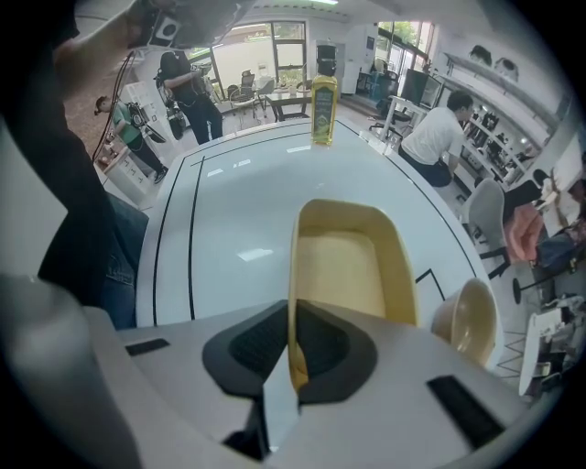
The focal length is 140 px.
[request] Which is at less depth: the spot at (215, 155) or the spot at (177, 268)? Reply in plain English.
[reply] In this photo, of the spot at (215, 155) and the spot at (177, 268), the one closer to the camera is the spot at (177, 268).
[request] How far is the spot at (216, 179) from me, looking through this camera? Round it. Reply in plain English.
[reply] From the viewpoint of this photo, the spot at (216, 179) is 10 inches away.
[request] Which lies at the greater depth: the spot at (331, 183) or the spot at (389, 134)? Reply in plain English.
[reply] From the camera's viewpoint, the farther of the spot at (331, 183) and the spot at (389, 134) is the spot at (389, 134).
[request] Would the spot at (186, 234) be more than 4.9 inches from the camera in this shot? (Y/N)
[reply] Y
